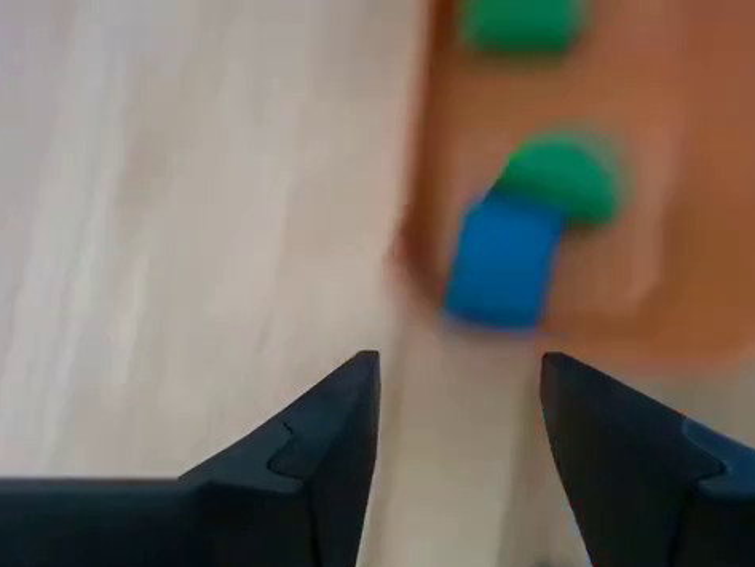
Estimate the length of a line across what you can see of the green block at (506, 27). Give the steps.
Physical size ~ 4.1 cm
Opposite edges: (463, 27), (583, 27)
Size in pixels = 583 - 463 = 120 px
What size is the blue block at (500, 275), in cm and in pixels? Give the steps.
Physical size ~ 4.2 cm
Opposite edges: (488, 326), (520, 199)
Size in pixels = sqrt((520 - 488)**2 + (326 - 199)**2) = 131 px
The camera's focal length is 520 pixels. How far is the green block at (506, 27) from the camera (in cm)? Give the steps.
Depth = focal length * physical size / size in pixels = 520 * 4.1 / 120 = 17.8 cm
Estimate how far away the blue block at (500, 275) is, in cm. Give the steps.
Depth = focal length * physical size / size in pixels = 520 * 4.2 / 131 = 16.7 cm
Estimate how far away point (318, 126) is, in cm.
19.2
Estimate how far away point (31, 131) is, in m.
0.191
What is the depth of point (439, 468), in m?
0.183
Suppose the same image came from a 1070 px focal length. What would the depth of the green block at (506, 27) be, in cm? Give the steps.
Depth = focal length * physical size / size in pixels = 1070 * 4.1 / 120 = 36.6 cm
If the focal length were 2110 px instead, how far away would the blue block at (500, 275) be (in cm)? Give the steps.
Depth = focal length * physical size / size in pixels = 2110 * 4.2 / 131 = 67.6 cm
